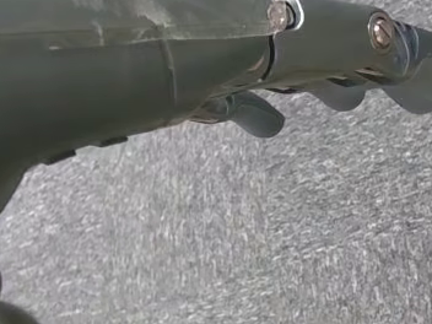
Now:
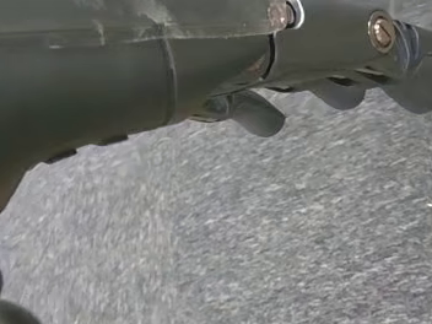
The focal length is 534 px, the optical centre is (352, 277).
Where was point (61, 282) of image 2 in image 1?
[143, 179]
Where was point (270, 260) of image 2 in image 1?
[369, 131]
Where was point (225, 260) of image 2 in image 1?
[317, 137]
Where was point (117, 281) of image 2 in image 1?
[200, 171]
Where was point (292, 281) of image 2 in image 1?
[397, 152]
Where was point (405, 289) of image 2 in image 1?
out of view
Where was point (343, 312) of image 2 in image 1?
out of view
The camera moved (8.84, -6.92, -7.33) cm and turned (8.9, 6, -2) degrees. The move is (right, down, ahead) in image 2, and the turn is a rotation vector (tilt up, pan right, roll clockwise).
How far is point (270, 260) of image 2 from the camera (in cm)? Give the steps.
In image 1: (369, 131)
Lens distortion: small
Without the rotation = (369, 131) rotated by (-8.9, -6, 2) degrees = (317, 217)
Parallax in x = 317 - 270 = 47 px
Pixels from centre = 317 - 352 = -35 px
Depth = (focal length * move right - pixels from centre * move ahead) / parallax = (534 * 8.84 - (-35) * (-7.33)) / 47 = (4720.56 - 256.55) / 47 = 4464.01 / 47 = 95.0 cm
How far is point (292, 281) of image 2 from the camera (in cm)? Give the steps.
In image 1: (397, 152)
Lens distortion: small
Without the rotation = (397, 152) rotated by (-8.9, -6, 2) degrees = (343, 238)
Parallax in x = 343 - 292 = 51 px
Pixels from centre = 343 - 352 = -9 px
Depth = (focal length * move right - pixels from centre * move ahead) / parallax = (534 * 8.84 - (-9) * (-7.33)) / 51 = (4720.56 - 65.97) / 51 = 4654.59 / 51 = 91.3 cm
